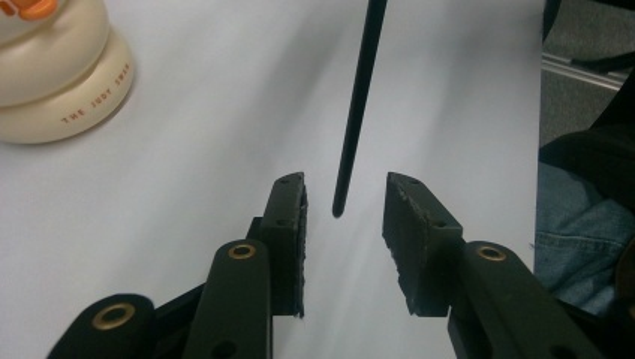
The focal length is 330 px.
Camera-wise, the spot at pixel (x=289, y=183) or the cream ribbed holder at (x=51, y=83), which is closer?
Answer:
the spot at pixel (x=289, y=183)
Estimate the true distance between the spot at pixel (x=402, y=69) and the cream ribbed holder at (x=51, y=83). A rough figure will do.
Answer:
220 mm
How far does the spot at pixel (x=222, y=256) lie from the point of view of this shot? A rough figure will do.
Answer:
68 mm
